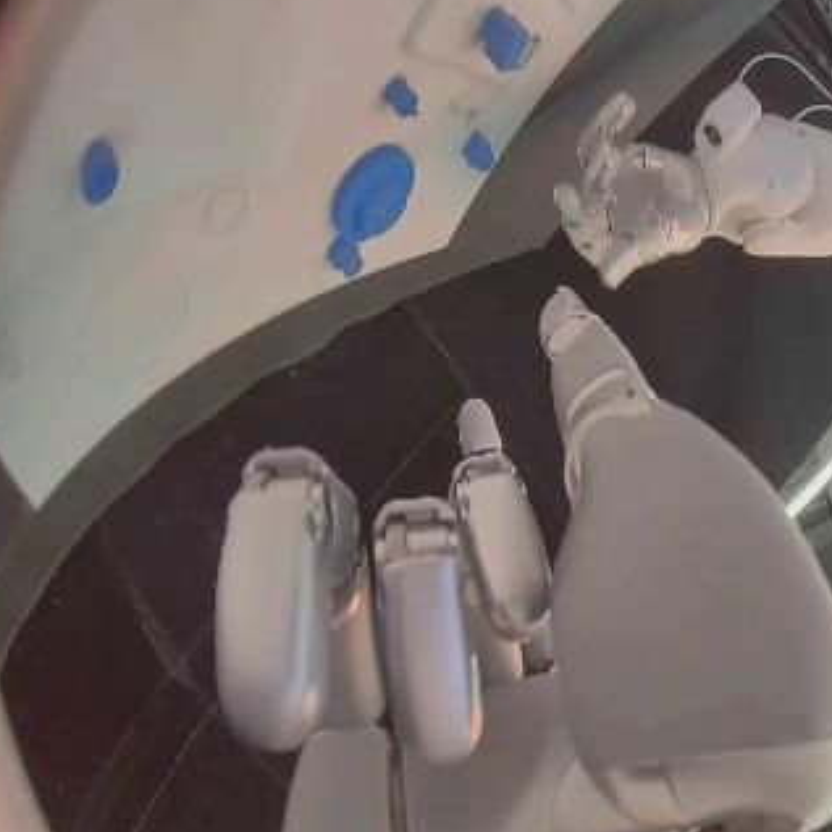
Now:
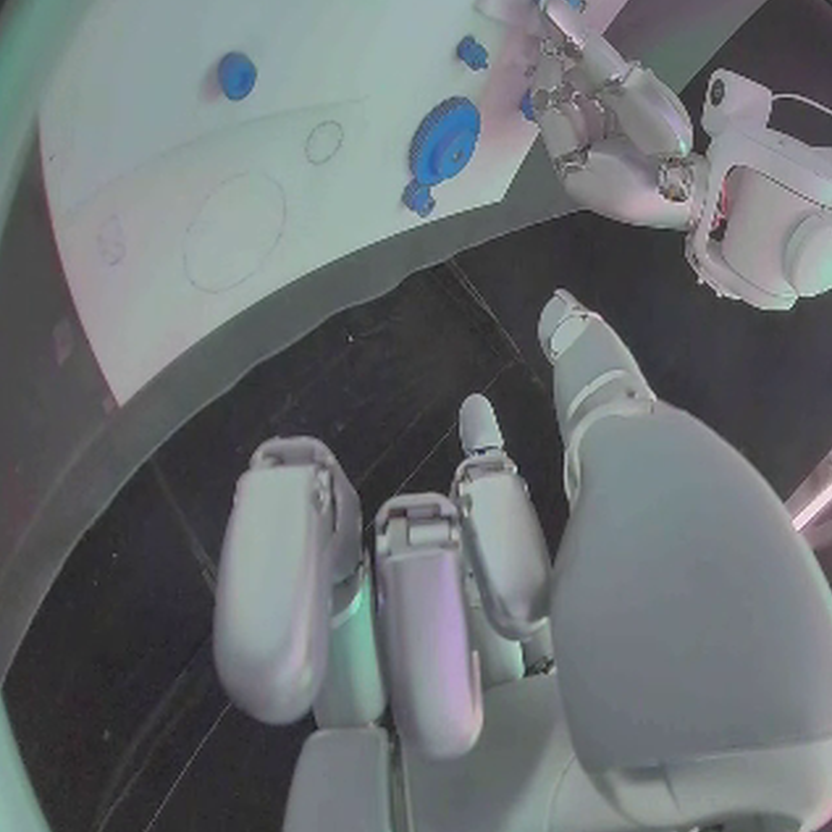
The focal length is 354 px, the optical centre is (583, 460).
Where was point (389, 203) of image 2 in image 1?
[311, 264]
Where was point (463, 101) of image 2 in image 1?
[392, 149]
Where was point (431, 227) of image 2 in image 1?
[363, 282]
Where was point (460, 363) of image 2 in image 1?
[407, 405]
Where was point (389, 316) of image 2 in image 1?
[334, 355]
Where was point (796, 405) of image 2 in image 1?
[750, 441]
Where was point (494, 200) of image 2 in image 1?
[437, 248]
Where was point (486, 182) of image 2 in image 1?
[426, 231]
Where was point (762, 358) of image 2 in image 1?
[716, 395]
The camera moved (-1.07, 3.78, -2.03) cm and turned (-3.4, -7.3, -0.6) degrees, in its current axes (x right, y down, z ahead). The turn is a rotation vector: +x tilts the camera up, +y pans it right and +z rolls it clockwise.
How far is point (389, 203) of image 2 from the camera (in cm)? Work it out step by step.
In image 1: (311, 264)
Lens distortion: too large to triangulate
Depth ≈ 22.1 cm
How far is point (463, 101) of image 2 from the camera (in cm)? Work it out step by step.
In image 1: (392, 149)
Lens distortion: too large to triangulate
Depth ≈ 19.0 cm
